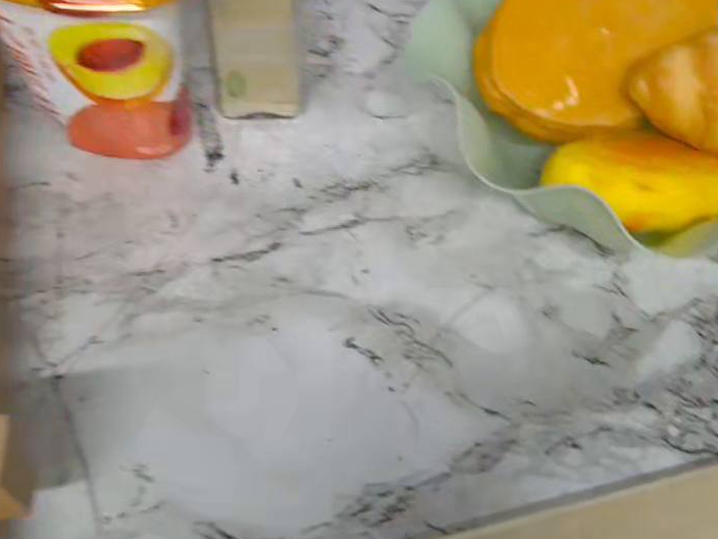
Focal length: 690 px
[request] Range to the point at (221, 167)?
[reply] 365 millimeters or so.
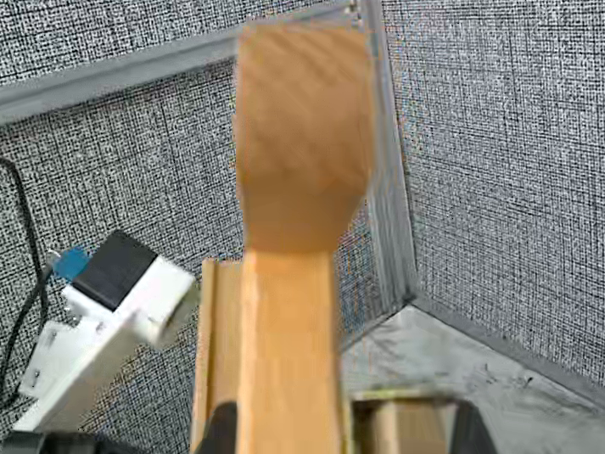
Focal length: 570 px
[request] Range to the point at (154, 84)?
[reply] 616 millimeters or so.
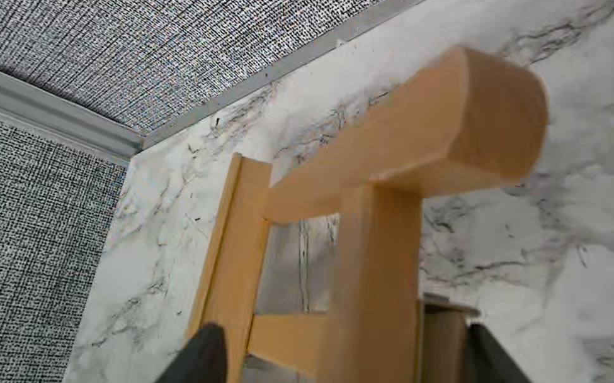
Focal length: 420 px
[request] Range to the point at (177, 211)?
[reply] 477 millimeters or so.
